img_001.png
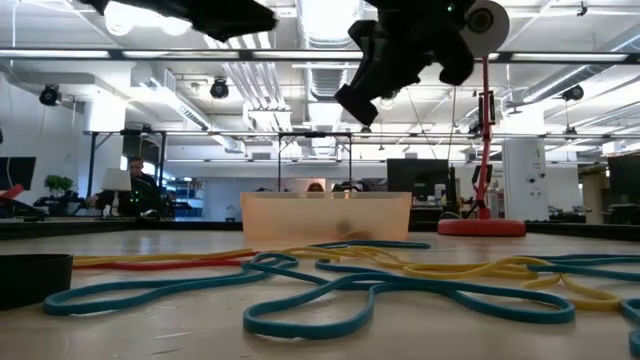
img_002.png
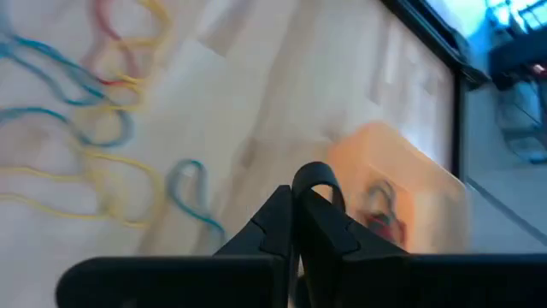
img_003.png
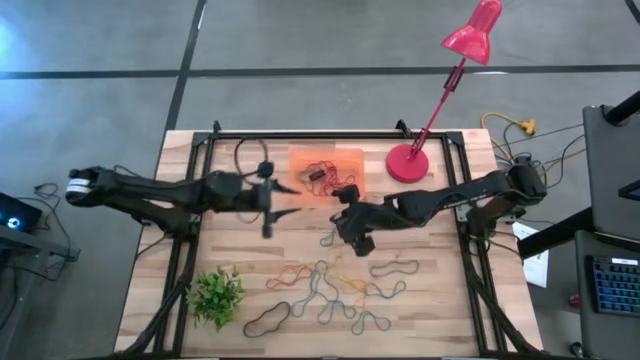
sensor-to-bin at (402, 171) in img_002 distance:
36.1 cm.
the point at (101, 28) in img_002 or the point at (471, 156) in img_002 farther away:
The point at (471, 156) in img_002.
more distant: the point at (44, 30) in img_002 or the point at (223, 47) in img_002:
The point at (223, 47) in img_002.
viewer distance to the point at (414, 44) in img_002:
50.2 cm.
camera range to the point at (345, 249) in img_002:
6.2 cm.
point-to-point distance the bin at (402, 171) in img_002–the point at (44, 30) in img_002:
39.1 cm.
